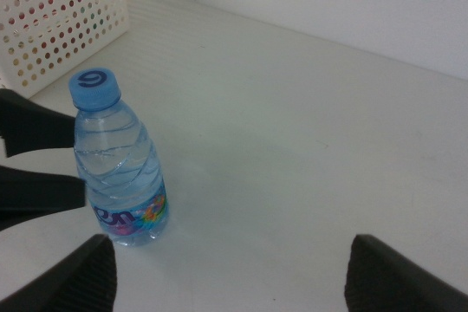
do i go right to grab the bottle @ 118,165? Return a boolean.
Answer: False
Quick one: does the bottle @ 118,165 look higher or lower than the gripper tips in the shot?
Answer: Higher
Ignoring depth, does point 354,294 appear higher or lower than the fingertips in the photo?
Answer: Lower
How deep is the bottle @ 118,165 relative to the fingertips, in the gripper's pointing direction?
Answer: 16.9 centimeters
